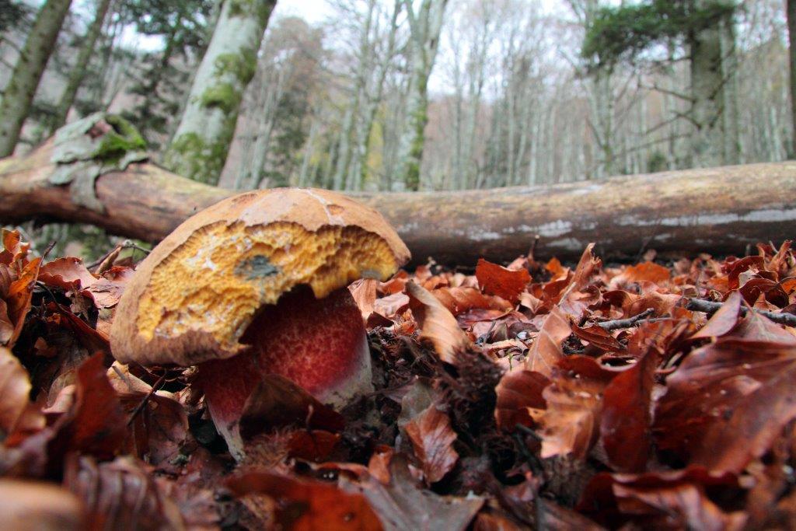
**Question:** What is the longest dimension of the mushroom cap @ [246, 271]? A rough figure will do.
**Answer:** around 5 in

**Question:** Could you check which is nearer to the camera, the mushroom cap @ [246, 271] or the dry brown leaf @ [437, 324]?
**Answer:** the mushroom cap

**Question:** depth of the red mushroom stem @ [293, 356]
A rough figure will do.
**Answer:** around 10 in

